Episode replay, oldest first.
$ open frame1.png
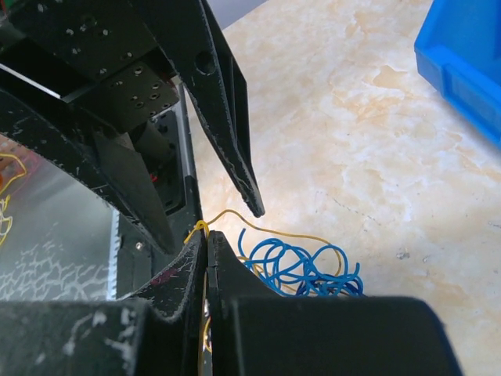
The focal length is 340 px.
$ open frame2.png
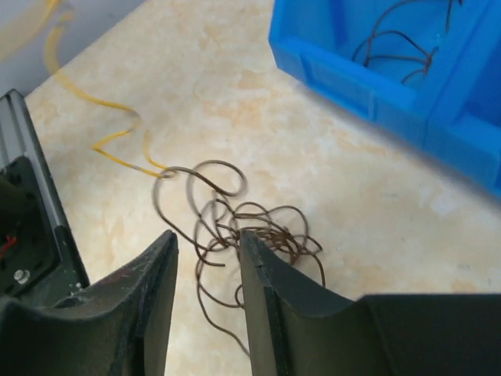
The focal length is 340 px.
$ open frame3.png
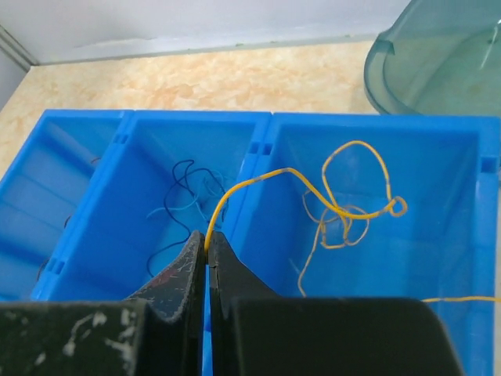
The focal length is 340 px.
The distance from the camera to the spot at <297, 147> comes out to 29.3 cm.
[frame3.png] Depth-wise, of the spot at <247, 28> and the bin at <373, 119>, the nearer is the bin at <373, 119>.
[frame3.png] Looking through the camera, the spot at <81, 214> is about 29.7 cm away.
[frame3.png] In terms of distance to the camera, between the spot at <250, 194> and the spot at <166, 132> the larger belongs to the spot at <166, 132>.
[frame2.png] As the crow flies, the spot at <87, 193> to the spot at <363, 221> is 27.6 cm.
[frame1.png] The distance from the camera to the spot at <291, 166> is 36.6 cm.
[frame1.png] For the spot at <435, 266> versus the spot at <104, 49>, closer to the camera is the spot at <104, 49>.
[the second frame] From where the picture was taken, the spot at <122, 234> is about 30.6 cm away.
